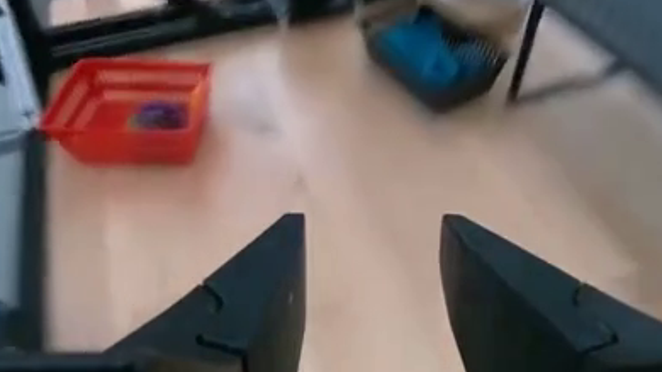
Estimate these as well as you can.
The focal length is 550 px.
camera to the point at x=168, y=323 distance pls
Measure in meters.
0.065 meters

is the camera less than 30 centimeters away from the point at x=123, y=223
no

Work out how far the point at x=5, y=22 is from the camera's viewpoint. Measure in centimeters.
59.3 centimeters

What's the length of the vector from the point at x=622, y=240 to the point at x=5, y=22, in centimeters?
66.7 centimeters

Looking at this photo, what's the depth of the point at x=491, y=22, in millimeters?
676 millimeters

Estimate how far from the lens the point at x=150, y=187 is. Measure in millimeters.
541 millimeters

